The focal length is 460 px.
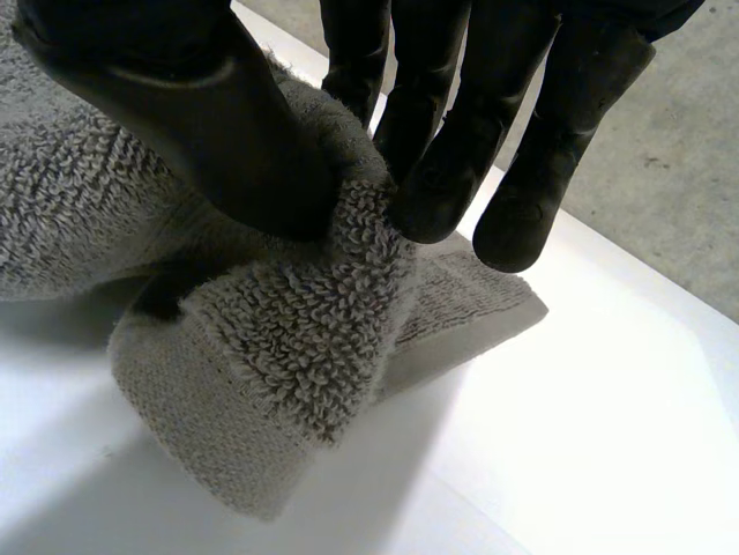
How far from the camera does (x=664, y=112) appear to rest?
1.758 feet

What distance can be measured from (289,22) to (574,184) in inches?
19.49

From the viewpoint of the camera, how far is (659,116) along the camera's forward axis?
0.54 m

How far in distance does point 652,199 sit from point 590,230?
0.08 meters

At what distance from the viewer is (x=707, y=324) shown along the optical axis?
0.50 m

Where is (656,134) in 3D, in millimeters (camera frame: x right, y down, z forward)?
(353, -168, 546)

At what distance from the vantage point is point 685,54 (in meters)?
0.51

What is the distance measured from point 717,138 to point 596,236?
167 mm

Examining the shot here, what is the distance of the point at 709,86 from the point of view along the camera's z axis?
1.672 feet

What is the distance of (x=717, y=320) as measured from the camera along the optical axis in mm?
524

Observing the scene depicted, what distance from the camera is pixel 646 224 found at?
1.908 feet

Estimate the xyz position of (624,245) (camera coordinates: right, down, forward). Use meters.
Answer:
(0.344, -0.037, 0.601)

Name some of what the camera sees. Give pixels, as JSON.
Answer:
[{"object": "towel", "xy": [300, 334]}]

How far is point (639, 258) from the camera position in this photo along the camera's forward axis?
1.964 feet

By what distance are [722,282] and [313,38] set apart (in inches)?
26.01
